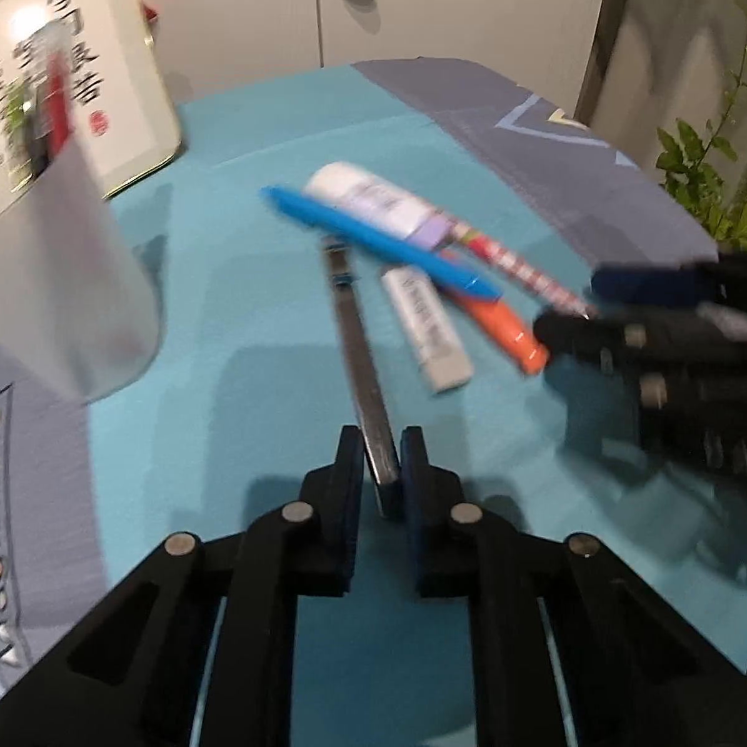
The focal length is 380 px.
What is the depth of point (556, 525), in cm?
11.1
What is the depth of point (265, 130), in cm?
25.3
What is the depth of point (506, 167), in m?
0.227
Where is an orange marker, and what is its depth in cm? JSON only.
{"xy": [501, 327], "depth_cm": 14.4}
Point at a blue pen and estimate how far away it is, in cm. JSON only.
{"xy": [377, 241], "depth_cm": 16.3}
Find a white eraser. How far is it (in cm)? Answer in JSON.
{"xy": [426, 327], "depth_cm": 14.4}
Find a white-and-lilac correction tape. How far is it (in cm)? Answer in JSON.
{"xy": [377, 202], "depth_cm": 17.6}
